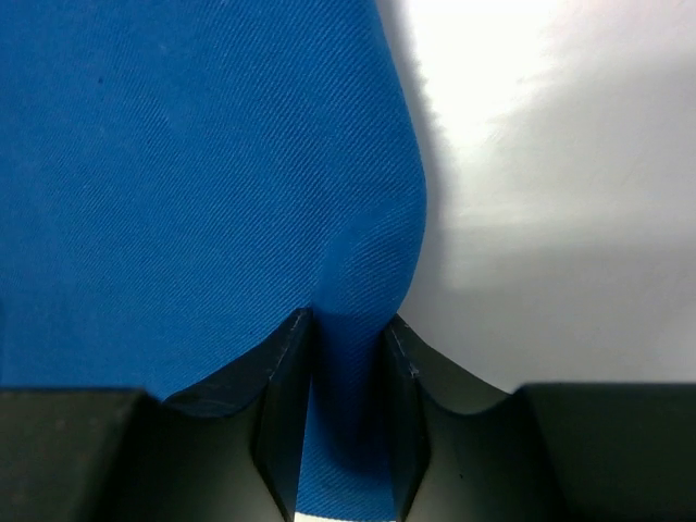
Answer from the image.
The trousers at pixel (195,162) is more remote from the camera than pixel (361,149) by 2.4 centimeters.
Of pixel (424,259) and pixel (108,127), the shallower in depth is pixel (424,259).
Comparing pixel (572,214) and pixel (213,289), the more distant object is pixel (213,289).
The Euclidean distance from pixel (108,127) to the trousers at pixel (195,162) measures 4.1 centimeters.
In terms of distance to the camera, between pixel (300,16) and pixel (41,161) the larger belongs to pixel (41,161).
The actual distance between pixel (572,214) and pixel (41,161) is close to 20.1 centimeters.
